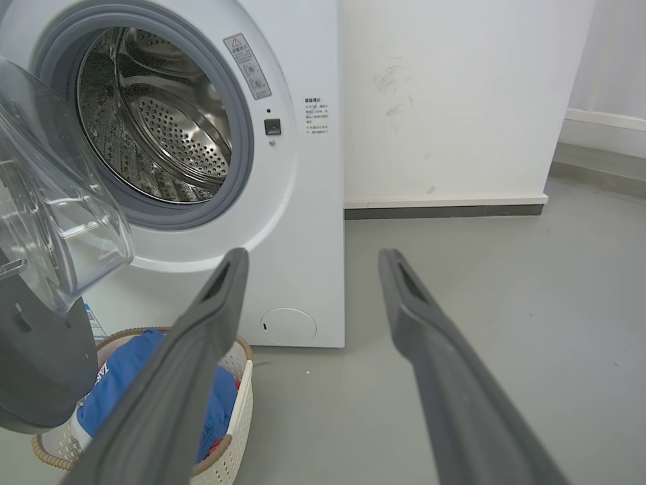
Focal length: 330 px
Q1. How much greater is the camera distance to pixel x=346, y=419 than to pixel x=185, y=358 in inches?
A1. 21.1 inches

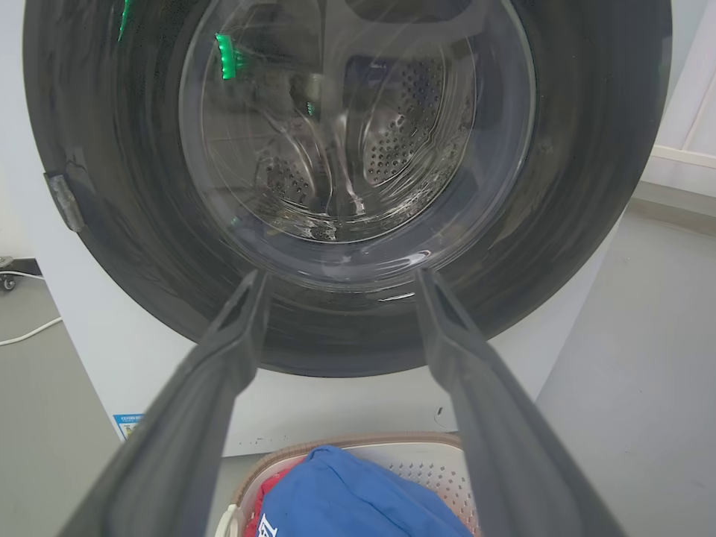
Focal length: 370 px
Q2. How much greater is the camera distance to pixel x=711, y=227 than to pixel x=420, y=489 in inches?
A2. 35.7 inches

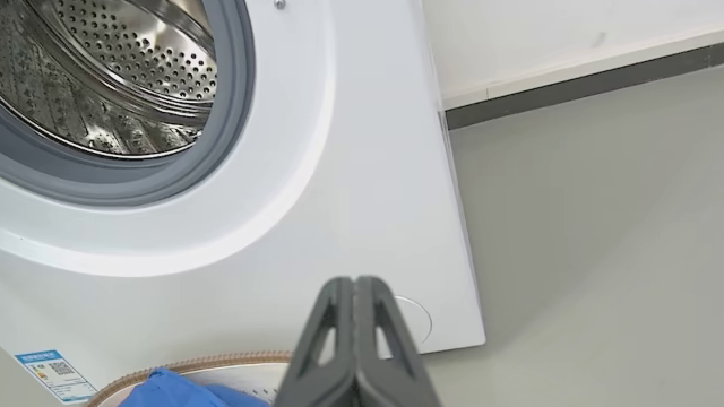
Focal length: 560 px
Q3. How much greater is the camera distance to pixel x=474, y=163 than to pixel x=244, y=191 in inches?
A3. 19.3 inches

